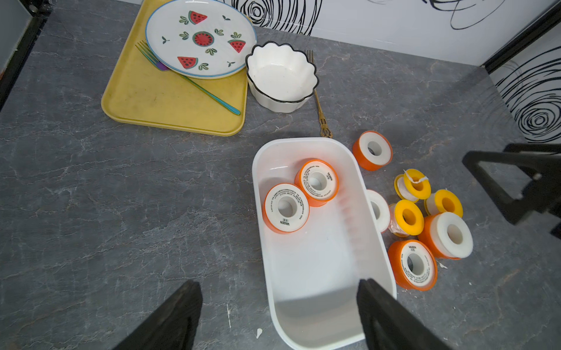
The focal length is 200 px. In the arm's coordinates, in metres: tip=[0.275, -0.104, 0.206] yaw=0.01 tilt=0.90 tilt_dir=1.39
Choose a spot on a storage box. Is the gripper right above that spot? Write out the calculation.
Storage box: at (313, 266)
Spot straight below the gripper: (246, 274)
Gap right in the picture ≈ 0.099 m
Gap up in the picture ≈ 0.008 m
Picture right, in the arm's axes = (cos(yaw), sin(yaw)) = (cos(0.01), sin(0.01)) = (1.000, 0.010)
Picture up, in the arm's axes = (-sin(yaw), cos(yaw)) = (-0.010, 1.000)
Move = gap right * picture right + gap up * picture up = 0.099 * (1.000, 0.010) + 0.008 * (-0.010, 1.000) = (0.099, 0.009) m
Target = tip + move = (0.275, -0.104) + (0.099, 0.009) = (0.374, -0.095) m
Distance to move = sqrt(0.099^2 + 0.009^2) = 0.099 m
Lined up (within 0.02 m)? 0.099 >= 0.02, so no
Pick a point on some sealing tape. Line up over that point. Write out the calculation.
Sealing tape: at (287, 209)
Spot straight below the gripper: (246, 274)
Gap right in the picture ≈ 0.056 m
Gap up in the picture ≈ 0.084 m
Picture right, in the arm's axes = (cos(yaw), sin(yaw)) = (cos(0.01), sin(0.01)) = (1.000, 0.010)
Picture up, in the arm's axes = (-sin(yaw), cos(yaw)) = (-0.010, 1.000)
Move = gap right * picture right + gap up * picture up = 0.056 * (1.000, 0.010) + 0.084 * (-0.010, 1.000) = (0.055, 0.085) m
Target = tip + move = (0.275, -0.104) + (0.055, 0.085) = (0.330, -0.019) m
Distance to move = sqrt(0.055^2 + 0.085^2) = 0.101 m
Lined up before moving (within 0.02 m)? 0.101 >= 0.02, so no
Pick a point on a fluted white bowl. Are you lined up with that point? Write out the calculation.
Fluted white bowl: at (281, 76)
Spot straight below the gripper: (246, 274)
Gap right in the picture ≈ 0.051 m
Gap up in the picture ≈ 0.351 m
Picture right, in the arm's axes = (cos(yaw), sin(yaw)) = (cos(0.01), sin(0.01)) = (1.000, 0.010)
Picture up, in the arm's axes = (-sin(yaw), cos(yaw)) = (-0.010, 1.000)
Move = gap right * picture right + gap up * picture up = 0.051 * (1.000, 0.010) + 0.351 * (-0.010, 1.000) = (0.047, 0.352) m
Target = tip + move = (0.275, -0.104) + (0.047, 0.352) = (0.322, 0.248) m
Distance to move = sqrt(0.047^2 + 0.352^2) = 0.355 m
Lined up (within 0.02 m)? 0.355 >= 0.02, so no
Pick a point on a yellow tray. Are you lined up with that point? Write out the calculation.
Yellow tray: at (170, 102)
Spot straight below the gripper: (246, 274)
Gap right in the picture ≈ -0.146 m
Gap up in the picture ≈ 0.256 m
Picture right, in the arm's axes = (cos(yaw), sin(yaw)) = (cos(0.01), sin(0.01)) = (1.000, 0.010)
Picture up, in the arm's axes = (-sin(yaw), cos(yaw)) = (-0.010, 1.000)
Move = gap right * picture right + gap up * picture up = -0.146 * (1.000, 0.010) + 0.256 * (-0.010, 1.000) = (-0.149, 0.255) m
Target = tip + move = (0.275, -0.104) + (-0.149, 0.255) = (0.126, 0.151) m
Distance to move = sqrt((-0.149)^2 + 0.255^2) = 0.295 m
Lined up (within 0.02 m)? 0.295 >= 0.02, so no
